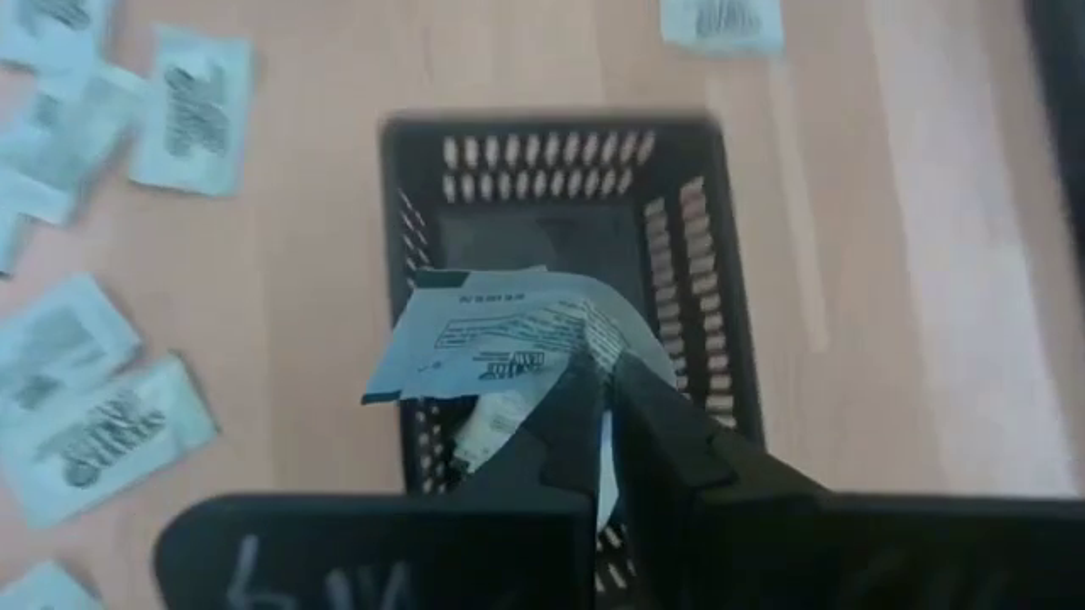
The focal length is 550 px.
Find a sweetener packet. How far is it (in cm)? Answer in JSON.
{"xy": [95, 441], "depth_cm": 18.5}
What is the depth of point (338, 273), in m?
0.21
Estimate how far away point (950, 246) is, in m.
0.27
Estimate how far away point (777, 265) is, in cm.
24.5
